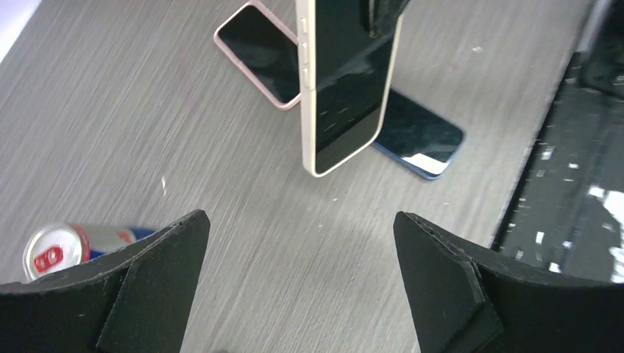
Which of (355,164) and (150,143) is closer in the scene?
(355,164)

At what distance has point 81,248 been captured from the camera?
0.838ft

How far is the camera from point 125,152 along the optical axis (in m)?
0.415

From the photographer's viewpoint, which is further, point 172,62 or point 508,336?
point 172,62

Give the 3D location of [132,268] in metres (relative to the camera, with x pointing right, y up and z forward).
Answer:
(-0.046, -0.023, 0.081)

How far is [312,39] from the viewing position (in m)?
0.153

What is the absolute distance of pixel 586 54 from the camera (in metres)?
0.363

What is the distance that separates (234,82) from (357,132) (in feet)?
0.796

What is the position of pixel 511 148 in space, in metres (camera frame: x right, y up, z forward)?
(0.227, 0.032, 0.359)

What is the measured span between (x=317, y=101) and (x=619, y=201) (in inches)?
14.24

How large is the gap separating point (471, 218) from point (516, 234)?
0.159 feet

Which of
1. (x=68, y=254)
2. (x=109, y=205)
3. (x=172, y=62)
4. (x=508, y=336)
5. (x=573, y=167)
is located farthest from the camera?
(x=172, y=62)

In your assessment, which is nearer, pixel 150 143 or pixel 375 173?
pixel 375 173

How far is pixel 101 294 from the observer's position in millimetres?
69

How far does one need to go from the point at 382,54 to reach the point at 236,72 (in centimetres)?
26.9

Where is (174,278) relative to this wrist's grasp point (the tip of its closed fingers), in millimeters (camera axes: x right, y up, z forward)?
(-44, -16, -42)

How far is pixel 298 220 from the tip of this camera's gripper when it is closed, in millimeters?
225

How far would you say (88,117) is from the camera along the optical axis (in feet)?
1.416

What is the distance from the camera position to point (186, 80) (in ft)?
1.391

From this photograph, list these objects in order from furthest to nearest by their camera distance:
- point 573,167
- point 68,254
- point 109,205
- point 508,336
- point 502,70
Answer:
1. point 109,205
2. point 502,70
3. point 573,167
4. point 68,254
5. point 508,336

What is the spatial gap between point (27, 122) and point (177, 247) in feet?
1.622

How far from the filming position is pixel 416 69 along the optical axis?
389mm

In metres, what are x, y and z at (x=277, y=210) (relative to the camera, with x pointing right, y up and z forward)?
(-0.041, -0.040, 0.377)

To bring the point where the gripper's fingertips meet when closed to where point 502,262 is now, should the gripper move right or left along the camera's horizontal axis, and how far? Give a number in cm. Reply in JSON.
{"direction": "right", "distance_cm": 5.4}

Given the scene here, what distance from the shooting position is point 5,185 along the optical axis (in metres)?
0.427

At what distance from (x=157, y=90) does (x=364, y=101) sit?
32.9cm

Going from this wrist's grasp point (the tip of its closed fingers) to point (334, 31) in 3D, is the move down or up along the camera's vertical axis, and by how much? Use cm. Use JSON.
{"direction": "up", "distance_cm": 9.2}
